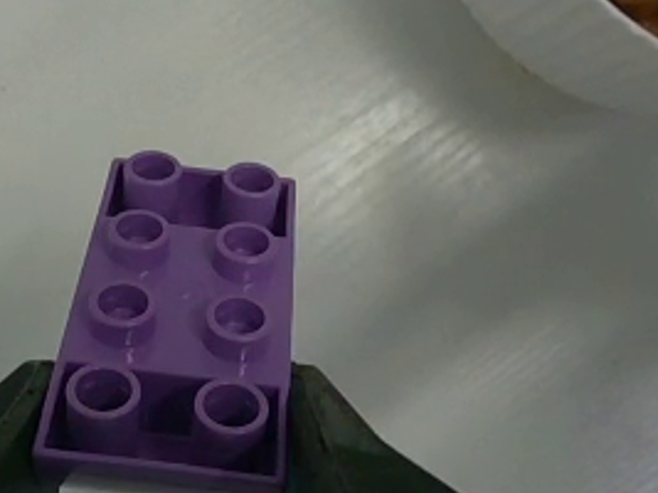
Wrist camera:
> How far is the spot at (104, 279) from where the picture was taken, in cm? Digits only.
14
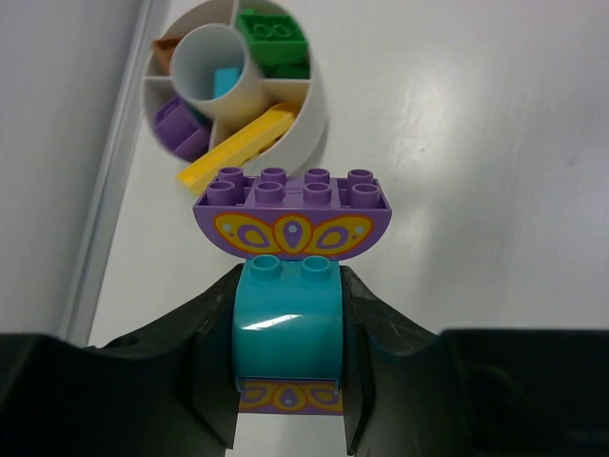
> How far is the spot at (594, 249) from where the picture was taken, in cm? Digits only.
30
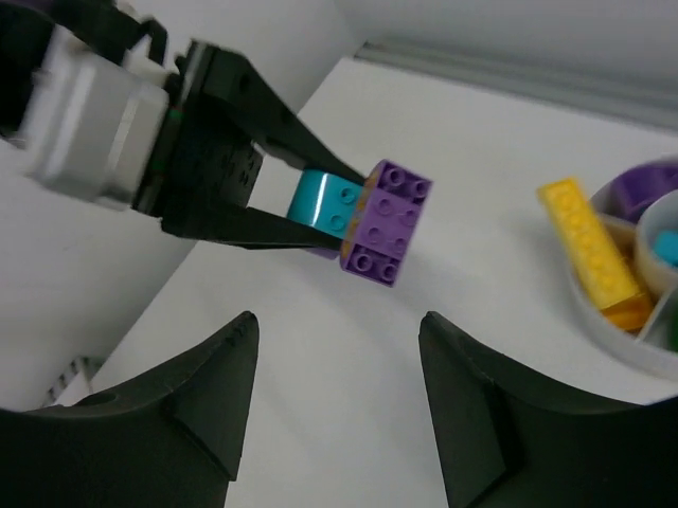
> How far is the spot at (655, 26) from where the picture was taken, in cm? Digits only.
40
